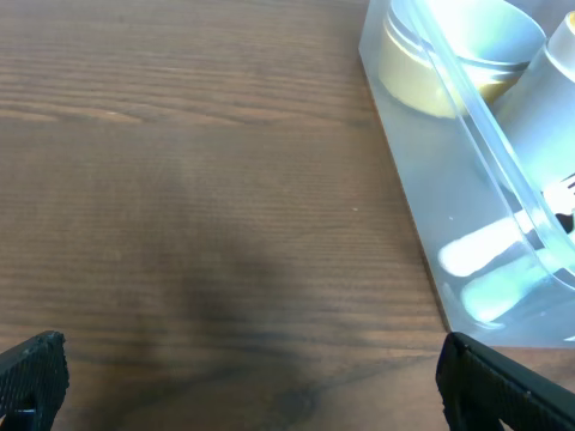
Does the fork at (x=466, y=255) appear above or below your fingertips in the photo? above
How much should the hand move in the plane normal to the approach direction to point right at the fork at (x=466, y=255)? right: 113 millimetres, down: 34 millimetres
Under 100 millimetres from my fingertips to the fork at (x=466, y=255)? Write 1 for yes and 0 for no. 0
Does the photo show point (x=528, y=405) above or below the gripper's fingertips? below
